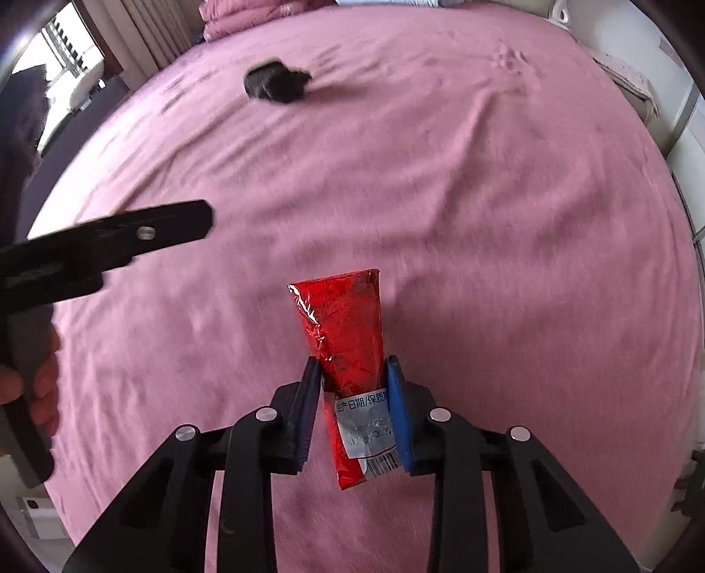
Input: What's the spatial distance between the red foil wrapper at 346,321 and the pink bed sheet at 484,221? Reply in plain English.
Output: Straight-line distance, the red foil wrapper at 346,321 to the pink bed sheet at 484,221: 4.6 inches.
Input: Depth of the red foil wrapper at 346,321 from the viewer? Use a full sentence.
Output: Along the camera's viewing axis, the red foil wrapper at 346,321 is 4.7 inches out.
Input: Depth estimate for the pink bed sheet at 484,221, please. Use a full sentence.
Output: The camera's distance to the pink bed sheet at 484,221 comes out to 6.3 inches.
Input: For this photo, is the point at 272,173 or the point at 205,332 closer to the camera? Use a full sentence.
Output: Looking at the point at 272,173 and the point at 205,332, the camera sits closer to the point at 205,332.
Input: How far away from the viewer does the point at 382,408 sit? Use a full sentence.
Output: The point at 382,408 lies at roughly 4.2 inches from the camera.
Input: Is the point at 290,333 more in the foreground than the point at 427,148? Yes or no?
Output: Yes.
